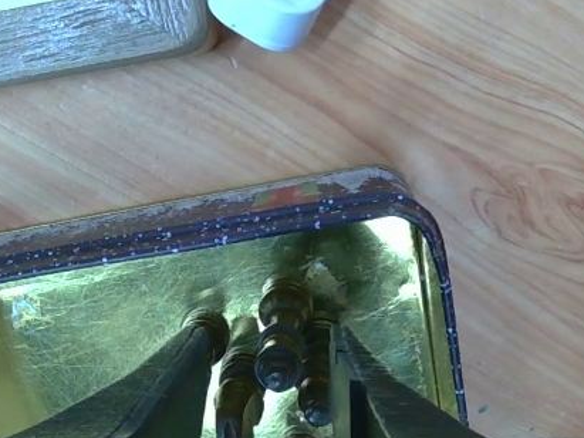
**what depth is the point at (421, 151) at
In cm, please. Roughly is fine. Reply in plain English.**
Depth: 19 centimeters.

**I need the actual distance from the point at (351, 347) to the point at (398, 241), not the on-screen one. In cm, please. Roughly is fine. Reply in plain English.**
Roughly 8 centimeters in a straight line.

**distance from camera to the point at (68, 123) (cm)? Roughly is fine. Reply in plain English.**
About 19 centimeters.

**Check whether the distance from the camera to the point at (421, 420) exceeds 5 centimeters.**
Yes

